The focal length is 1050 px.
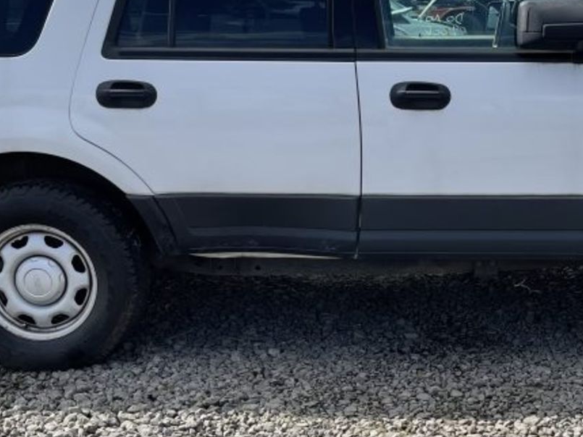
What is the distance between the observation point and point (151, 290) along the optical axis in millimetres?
4943

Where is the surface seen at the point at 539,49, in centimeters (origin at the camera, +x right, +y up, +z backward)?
(98, 67, -407)

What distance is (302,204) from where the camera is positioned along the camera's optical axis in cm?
437

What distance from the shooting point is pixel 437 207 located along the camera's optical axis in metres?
4.30

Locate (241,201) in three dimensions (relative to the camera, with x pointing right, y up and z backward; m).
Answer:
(-0.20, 0.07, -4.41)

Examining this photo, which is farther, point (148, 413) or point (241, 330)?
point (241, 330)

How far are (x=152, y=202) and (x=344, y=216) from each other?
2.63 ft

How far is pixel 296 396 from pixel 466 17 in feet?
5.57

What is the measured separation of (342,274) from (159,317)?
1.17 metres

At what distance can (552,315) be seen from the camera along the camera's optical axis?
5.08m

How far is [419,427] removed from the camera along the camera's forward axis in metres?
3.93

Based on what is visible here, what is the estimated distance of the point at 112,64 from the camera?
436 cm

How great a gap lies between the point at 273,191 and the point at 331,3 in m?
0.81

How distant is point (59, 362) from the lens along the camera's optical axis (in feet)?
15.2

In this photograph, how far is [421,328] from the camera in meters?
4.99

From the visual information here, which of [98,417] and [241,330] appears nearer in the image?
[98,417]

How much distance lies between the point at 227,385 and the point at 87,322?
0.66m

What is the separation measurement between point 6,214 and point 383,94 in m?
1.64

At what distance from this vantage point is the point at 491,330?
4.94 m

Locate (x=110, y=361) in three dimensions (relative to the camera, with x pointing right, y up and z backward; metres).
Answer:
(-0.79, -0.63, -4.72)
